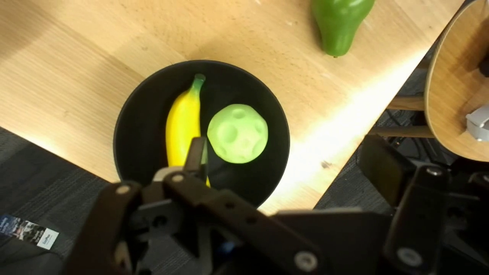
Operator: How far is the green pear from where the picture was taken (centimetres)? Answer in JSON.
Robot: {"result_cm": 29.9}
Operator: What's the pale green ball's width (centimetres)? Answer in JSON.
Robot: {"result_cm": 6.2}
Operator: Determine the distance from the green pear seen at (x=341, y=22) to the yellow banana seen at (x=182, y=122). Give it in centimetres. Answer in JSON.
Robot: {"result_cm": 20.0}
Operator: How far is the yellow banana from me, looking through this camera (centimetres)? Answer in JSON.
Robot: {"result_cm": 29.5}
